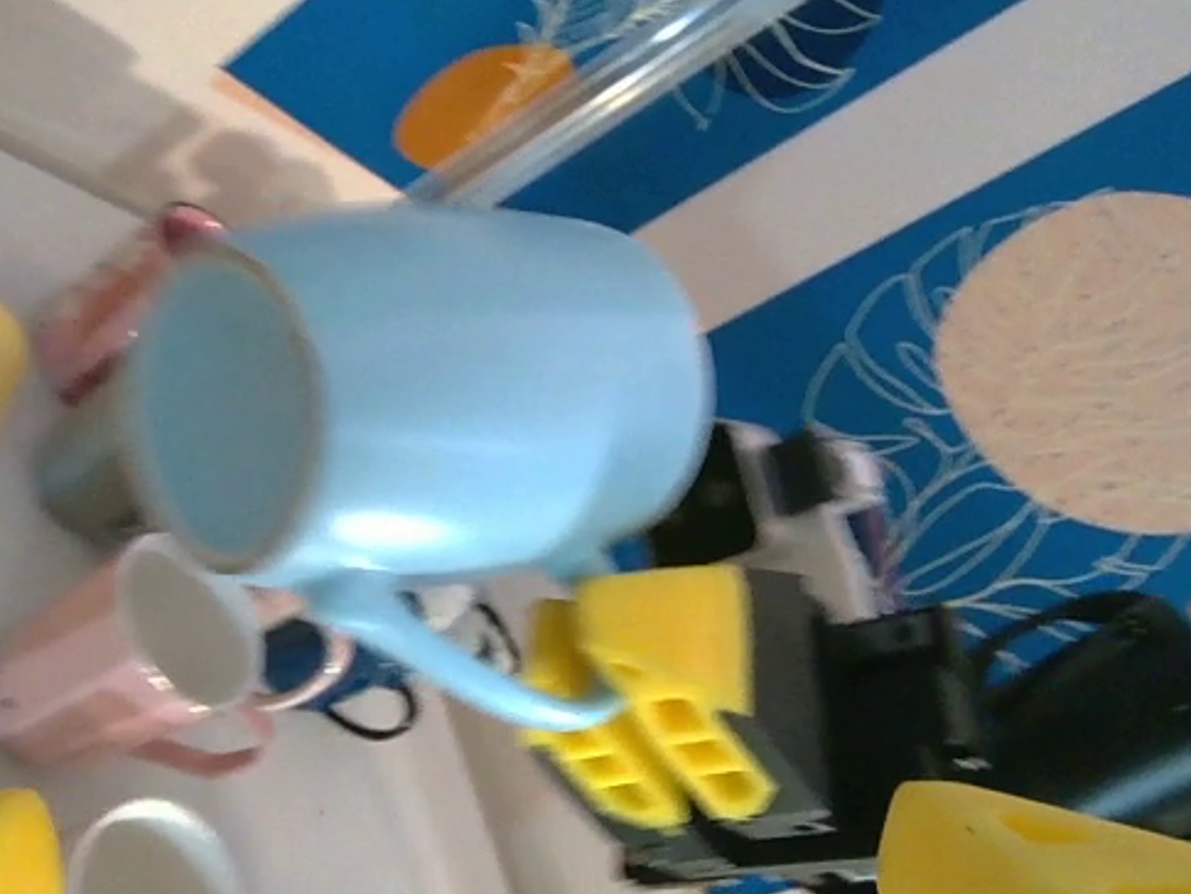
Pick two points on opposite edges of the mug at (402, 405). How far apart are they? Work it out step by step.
Real size ≈ 11.6 cm
Endpoints: (153, 298), (660, 517)
Size in the image = √((660 - 153)² + (517 - 298)²) = 552 px
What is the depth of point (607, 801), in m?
0.23
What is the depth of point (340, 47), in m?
0.70
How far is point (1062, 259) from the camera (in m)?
0.68
